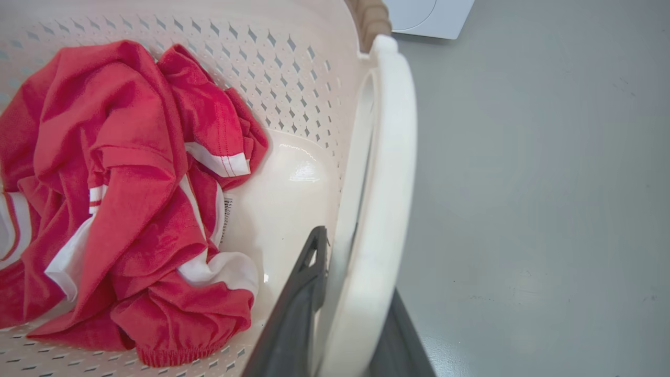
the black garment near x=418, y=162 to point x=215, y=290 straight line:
not visible
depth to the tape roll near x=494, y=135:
tape roll not found
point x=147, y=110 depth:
14.1 cm
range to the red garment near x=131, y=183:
13.6 cm
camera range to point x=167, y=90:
15.3 cm
